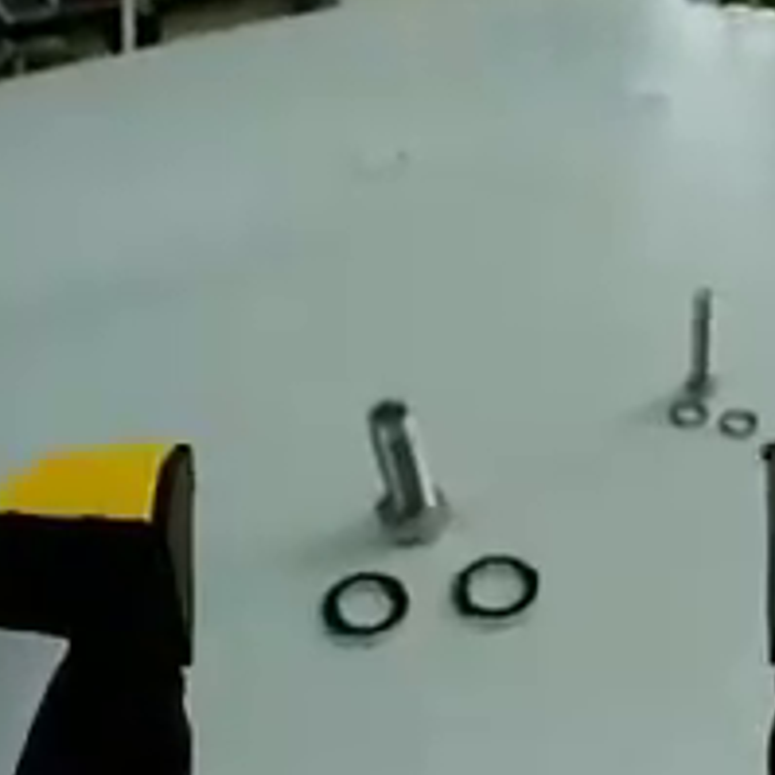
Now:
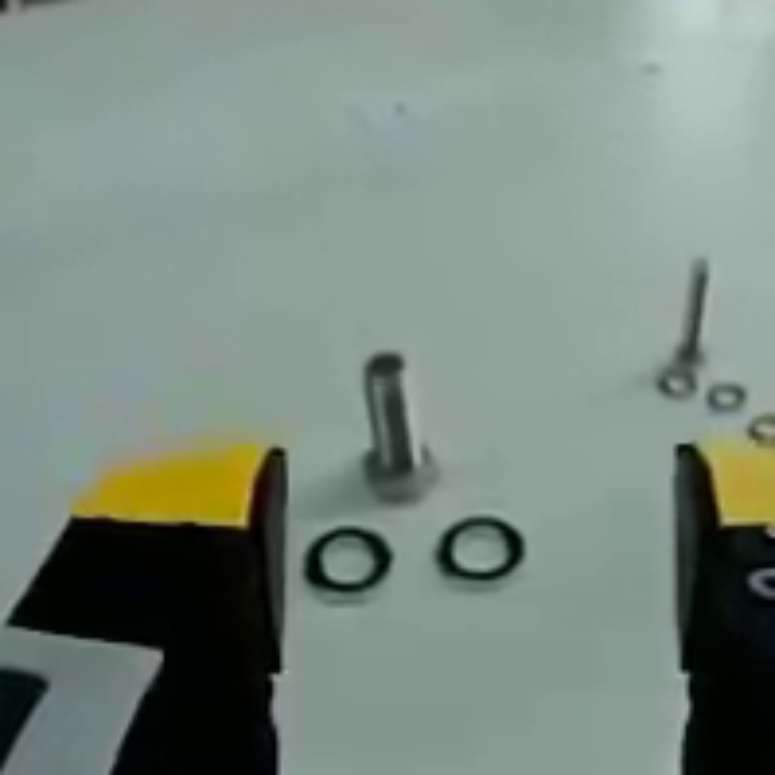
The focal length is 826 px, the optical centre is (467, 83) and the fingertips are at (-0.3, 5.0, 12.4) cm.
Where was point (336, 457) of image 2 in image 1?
[352, 505]
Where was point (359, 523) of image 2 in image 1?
[375, 568]
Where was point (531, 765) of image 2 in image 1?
out of view
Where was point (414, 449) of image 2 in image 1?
[426, 492]
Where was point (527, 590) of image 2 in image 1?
[543, 624]
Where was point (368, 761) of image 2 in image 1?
out of view
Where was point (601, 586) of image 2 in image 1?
[618, 616]
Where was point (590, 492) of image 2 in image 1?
[605, 525]
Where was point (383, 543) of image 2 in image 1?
[399, 585]
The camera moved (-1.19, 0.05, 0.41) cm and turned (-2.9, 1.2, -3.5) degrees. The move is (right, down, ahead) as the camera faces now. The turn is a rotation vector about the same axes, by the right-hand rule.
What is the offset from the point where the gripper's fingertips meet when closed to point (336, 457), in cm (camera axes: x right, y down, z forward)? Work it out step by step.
In image 1: (352, 505)
Lens distortion: too large to triangulate
Estimated depth ≈ 33.8 cm
Right of the camera ≈ -5.8 cm
Down from the camera ≈ 16.7 cm
From the fingertips = (right, down, depth) - fingertips = (-5.8, 16.7, 33.8) - (-0.3, 5.0, 12.4) = (-5.5, 11.7, 21.4) cm
Would closing now pinch that exact spot? no
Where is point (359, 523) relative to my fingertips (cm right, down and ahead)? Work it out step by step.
In image 1: (375, 568)
Lens distortion: too large to triangulate
Estimated depth ≈ 30.2 cm
Right of the camera ≈ -4.5 cm
Down from the camera ≈ 18.0 cm
From the fingertips = (right, down, depth) - fingertips = (-4.5, 18.0, 30.2) - (-0.3, 5.0, 12.4) = (-4.2, 13.0, 17.8) cm
Would closing now pinch that exact spot? no
